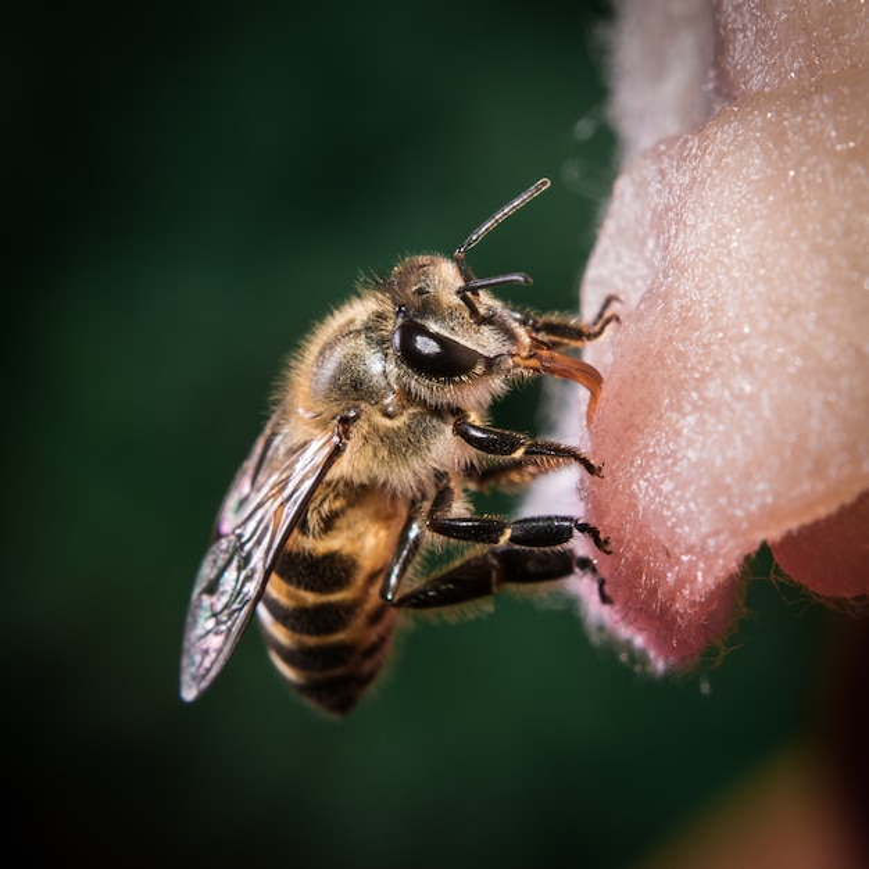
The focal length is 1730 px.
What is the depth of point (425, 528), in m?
0.04
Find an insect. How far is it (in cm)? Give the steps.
Position in the image: (389, 479)
Edges: (189, 700), (547, 183)
Apparent size = sqrt((547 - 189)^2 + (700 - 183)^2) = 629 px
Physical size ≈ 1.5 cm
Distance from the camera = focal length * physical size / apparent size = 1730 * 1.5 / 629 = 4.1 cm
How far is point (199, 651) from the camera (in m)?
0.04
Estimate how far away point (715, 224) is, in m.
0.03
